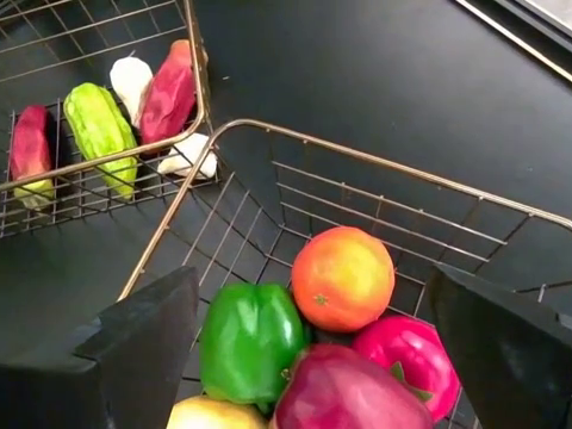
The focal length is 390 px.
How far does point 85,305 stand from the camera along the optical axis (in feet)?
1.15

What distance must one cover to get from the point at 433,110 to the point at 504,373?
1.104 ft

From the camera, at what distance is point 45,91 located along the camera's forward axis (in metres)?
0.46

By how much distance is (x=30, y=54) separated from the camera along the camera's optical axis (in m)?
0.49

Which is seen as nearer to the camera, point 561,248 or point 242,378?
point 242,378

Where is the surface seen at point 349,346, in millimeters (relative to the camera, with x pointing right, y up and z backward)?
(43, -89, -262)

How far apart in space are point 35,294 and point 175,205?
0.23m

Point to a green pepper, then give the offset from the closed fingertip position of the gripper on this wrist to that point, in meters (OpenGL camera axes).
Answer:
(249, 340), offset (-0.033, -0.061, -0.136)

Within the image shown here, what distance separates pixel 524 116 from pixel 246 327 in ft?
1.02

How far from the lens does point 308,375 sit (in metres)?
0.20

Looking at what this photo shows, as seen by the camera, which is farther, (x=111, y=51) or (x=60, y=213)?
(x=111, y=51)

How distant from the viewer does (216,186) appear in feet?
1.23

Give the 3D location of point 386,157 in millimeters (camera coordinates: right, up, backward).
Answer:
(94, 53, -359)

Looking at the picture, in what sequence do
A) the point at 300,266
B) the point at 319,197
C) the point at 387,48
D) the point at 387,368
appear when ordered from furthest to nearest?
1. the point at 387,48
2. the point at 319,197
3. the point at 300,266
4. the point at 387,368

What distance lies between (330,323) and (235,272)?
0.386 feet

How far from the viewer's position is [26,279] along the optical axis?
0.37m

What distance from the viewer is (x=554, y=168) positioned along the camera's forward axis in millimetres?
331

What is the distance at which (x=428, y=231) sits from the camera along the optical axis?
32.8 centimetres
